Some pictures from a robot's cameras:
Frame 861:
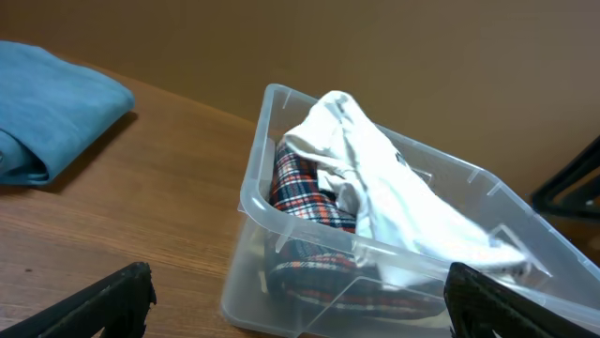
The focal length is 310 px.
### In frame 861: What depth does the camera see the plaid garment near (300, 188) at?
30.0 centimetres.

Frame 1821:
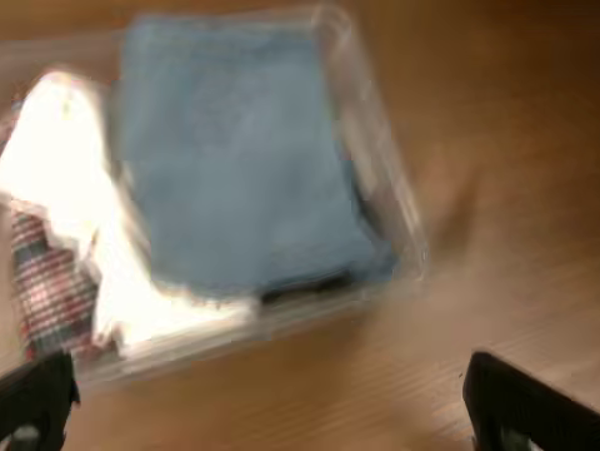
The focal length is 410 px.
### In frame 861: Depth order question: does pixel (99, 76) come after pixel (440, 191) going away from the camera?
No.

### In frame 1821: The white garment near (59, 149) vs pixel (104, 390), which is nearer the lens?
The white garment near (59, 149).

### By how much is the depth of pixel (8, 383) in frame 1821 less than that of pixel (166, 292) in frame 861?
18.3 centimetres.

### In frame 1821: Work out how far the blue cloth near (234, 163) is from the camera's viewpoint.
33.3 centimetres.

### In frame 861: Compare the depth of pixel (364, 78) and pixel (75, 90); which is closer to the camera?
Pixel (75, 90).

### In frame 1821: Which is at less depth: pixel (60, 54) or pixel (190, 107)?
Pixel (190, 107).

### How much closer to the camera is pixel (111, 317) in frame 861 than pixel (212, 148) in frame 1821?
24.8 centimetres.

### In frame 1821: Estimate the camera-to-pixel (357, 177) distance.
40.2 centimetres.

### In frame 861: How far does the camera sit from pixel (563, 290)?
33.2 centimetres.

